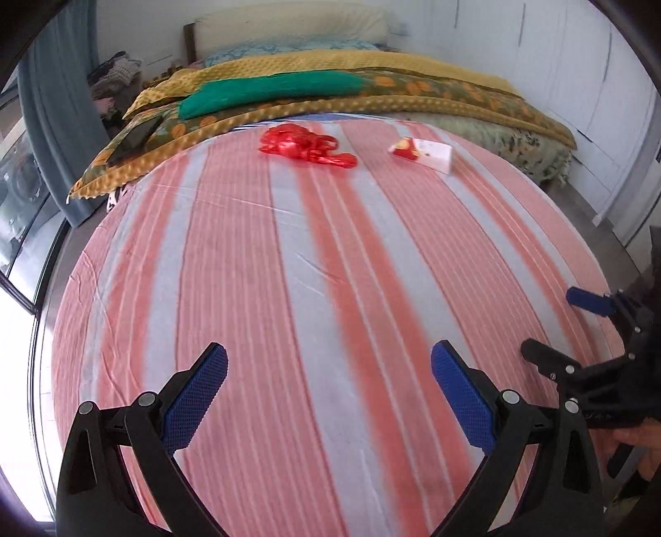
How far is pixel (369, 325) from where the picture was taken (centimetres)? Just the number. 16.0
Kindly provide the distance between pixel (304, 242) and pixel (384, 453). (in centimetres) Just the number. 16.0
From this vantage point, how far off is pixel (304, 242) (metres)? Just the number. 0.200
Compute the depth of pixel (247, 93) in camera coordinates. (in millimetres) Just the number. 325
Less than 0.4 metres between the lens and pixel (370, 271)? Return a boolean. True
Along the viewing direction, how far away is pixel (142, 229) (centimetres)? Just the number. 21.2
